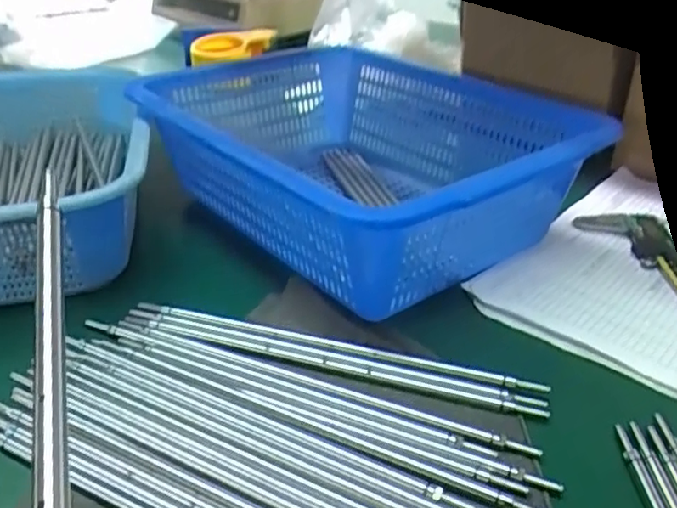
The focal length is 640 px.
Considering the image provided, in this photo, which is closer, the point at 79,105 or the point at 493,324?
the point at 493,324

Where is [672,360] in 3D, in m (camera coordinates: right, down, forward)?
(0.213, 0.068, 0.410)

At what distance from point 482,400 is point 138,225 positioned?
0.40m

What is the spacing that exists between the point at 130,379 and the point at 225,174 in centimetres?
18.4

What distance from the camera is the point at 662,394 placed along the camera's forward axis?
0.39 meters

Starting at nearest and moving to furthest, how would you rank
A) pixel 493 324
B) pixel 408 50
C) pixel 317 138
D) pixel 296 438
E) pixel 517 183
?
pixel 296 438
pixel 517 183
pixel 493 324
pixel 317 138
pixel 408 50

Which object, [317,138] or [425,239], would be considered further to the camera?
[317,138]

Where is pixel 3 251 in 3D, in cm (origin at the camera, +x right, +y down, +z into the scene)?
(-22.0, -0.1, 42.4)

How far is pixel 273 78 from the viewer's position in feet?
2.15

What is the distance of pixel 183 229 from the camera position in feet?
2.03

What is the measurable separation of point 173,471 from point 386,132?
42.2cm

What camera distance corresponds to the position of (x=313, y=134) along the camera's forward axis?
27.91 inches

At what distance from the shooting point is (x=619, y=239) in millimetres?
530

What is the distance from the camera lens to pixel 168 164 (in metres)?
0.57

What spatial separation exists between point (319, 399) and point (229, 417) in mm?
55

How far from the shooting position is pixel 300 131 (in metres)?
0.71

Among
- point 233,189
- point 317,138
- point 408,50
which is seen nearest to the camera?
point 233,189

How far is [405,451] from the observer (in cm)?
34.5

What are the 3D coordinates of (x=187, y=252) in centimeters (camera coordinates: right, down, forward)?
(-14.7, -0.1, 62.5)

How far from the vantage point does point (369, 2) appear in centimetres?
98.8

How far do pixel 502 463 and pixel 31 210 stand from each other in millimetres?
316

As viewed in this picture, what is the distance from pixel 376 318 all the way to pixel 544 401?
0.413 feet

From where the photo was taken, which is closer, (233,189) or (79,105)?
(233,189)
